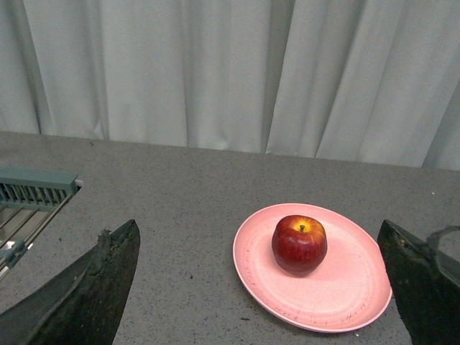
From the camera's viewpoint, the closer of the plate and the grey-green slatted rack is the plate.
Side to side, the width of the apple is about 7.3 centimetres.
The apple has a depth from the camera of 37.7 centimetres.
